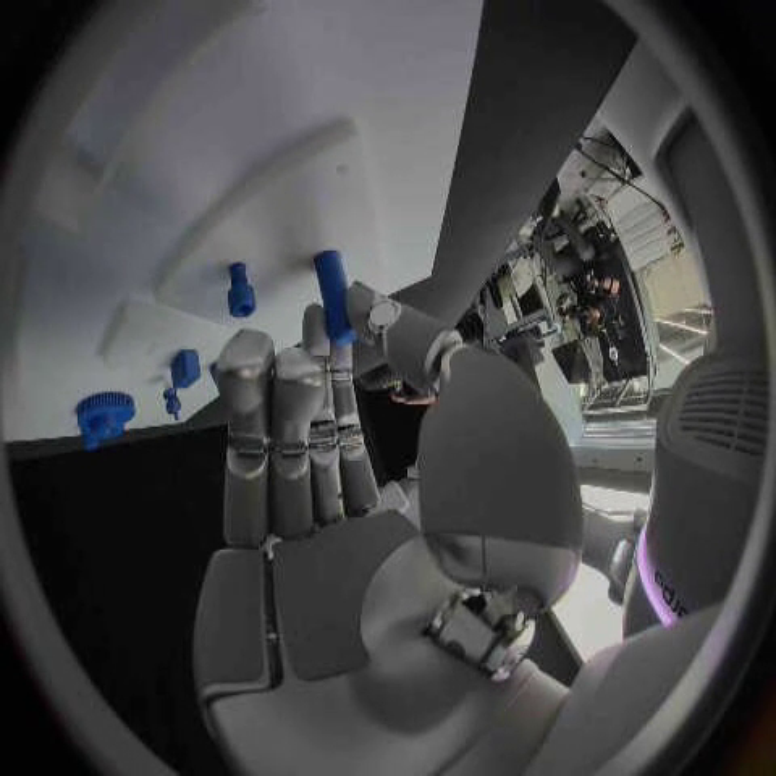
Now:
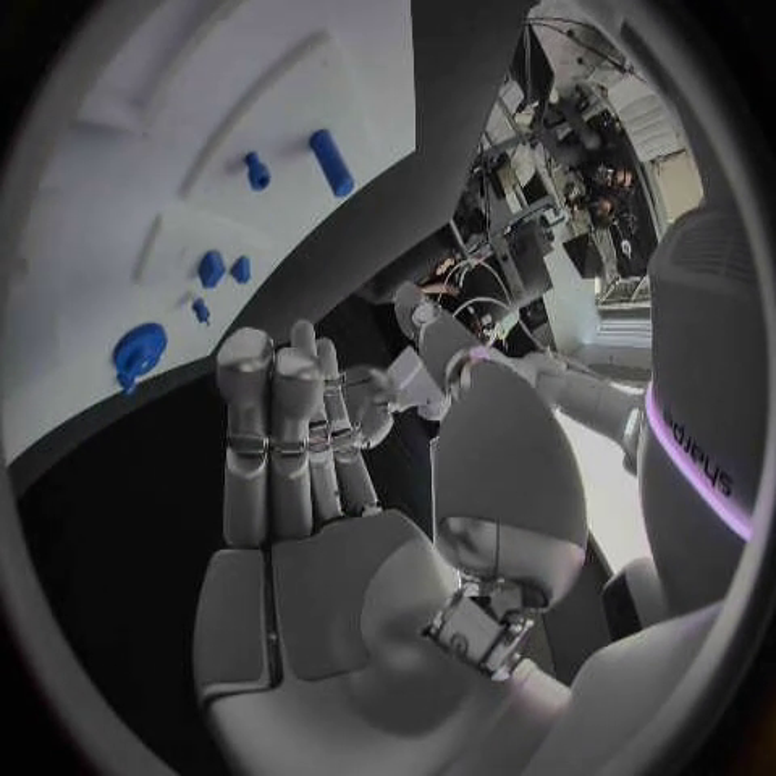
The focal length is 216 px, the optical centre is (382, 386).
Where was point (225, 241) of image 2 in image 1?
[202, 343]
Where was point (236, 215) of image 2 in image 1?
[216, 322]
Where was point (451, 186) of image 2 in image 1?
[457, 306]
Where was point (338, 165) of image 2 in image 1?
[338, 309]
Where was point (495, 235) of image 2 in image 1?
[490, 341]
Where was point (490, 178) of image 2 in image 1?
[490, 287]
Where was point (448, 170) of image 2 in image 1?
[457, 294]
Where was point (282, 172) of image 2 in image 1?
[272, 293]
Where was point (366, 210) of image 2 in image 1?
hidden
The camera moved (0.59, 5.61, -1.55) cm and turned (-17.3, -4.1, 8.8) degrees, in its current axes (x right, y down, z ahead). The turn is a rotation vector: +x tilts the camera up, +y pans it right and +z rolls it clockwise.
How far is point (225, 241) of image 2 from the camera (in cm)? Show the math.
Same point in image 1: (202, 343)
Lens distortion: too large to triangulate
Depth ≈ 14.1 cm
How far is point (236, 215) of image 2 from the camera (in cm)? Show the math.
Same point in image 1: (216, 322)
Lens distortion: too large to triangulate
Depth ≈ 12.8 cm
